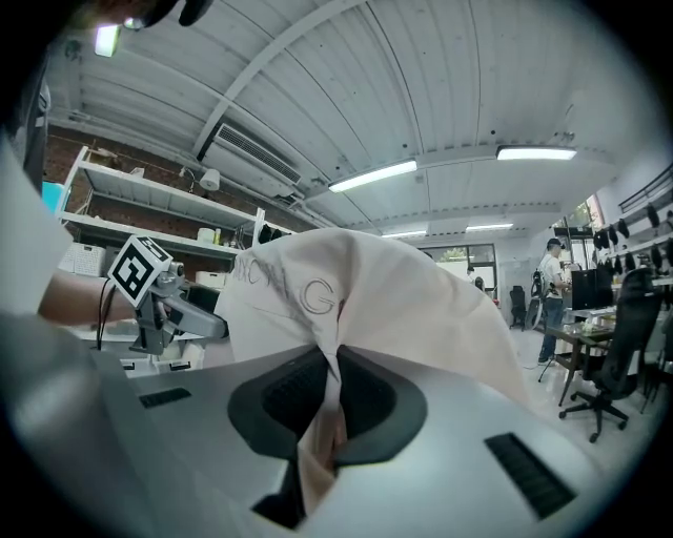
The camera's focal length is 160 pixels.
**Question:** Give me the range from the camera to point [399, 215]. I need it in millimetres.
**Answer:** I'd say 3838 millimetres.

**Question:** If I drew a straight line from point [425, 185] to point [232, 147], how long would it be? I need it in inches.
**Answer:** About 121.2 inches.

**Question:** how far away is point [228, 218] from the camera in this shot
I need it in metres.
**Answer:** I'd estimate 1.665 metres.

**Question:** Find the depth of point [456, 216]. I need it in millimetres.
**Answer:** The depth is 3129 millimetres.

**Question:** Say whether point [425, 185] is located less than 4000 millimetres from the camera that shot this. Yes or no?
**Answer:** Yes.

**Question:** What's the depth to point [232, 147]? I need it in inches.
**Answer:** Approximately 58.1 inches.

